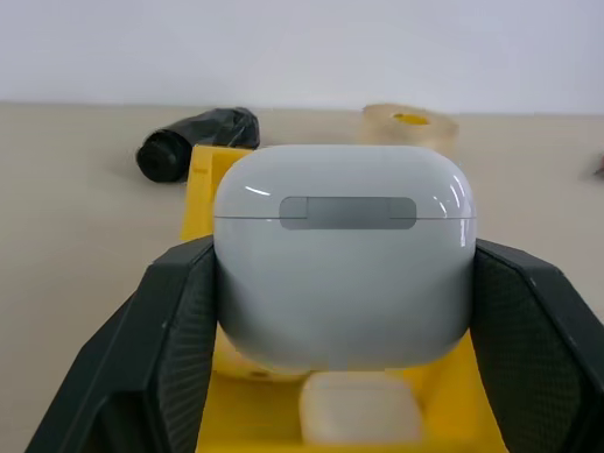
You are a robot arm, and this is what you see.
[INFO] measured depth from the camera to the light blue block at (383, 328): not in frame
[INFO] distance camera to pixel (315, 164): 86 millimetres
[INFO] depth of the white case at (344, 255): 84 millimetres
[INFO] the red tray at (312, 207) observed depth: can't see any red tray
